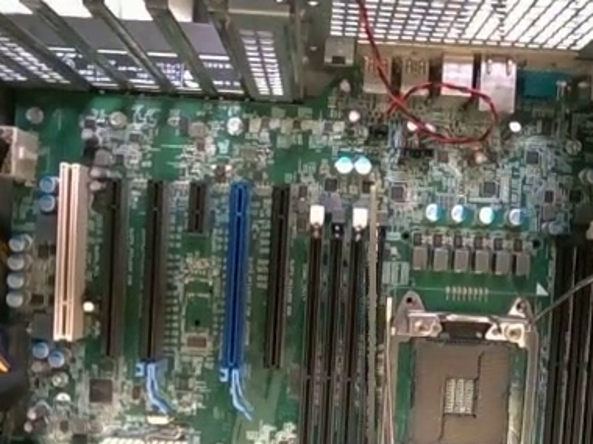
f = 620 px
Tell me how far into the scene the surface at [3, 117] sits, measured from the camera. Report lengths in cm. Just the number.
31.5

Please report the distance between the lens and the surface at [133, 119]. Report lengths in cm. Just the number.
31.4

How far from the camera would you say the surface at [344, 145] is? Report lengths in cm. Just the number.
31.1

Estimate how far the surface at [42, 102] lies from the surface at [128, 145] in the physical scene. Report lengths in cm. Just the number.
4.7

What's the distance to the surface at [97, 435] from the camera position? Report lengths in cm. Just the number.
30.3

